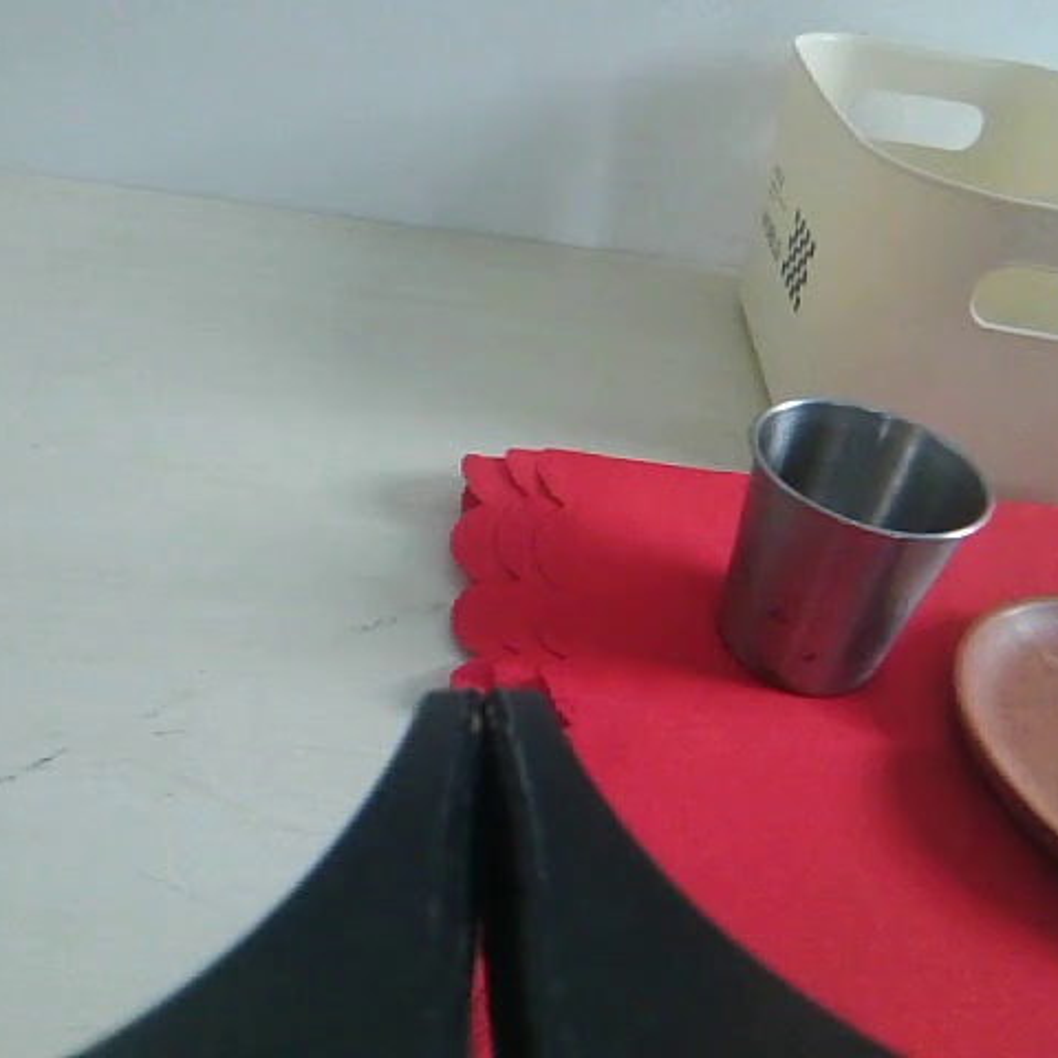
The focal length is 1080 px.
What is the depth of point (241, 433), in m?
0.452
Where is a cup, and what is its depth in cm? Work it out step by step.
Location: (865, 501)
Opposite edges: (734, 655), (908, 421)
Span in the image = sqrt((908 - 734)**2 + (655 - 421)**2) = 292 px
Physical span ~ 9.5 cm
Depth = focal length * physical span / span in the image = 1080 * 9.5 / 292 = 35.1 cm
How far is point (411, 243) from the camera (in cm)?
63.3
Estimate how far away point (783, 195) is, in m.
0.511
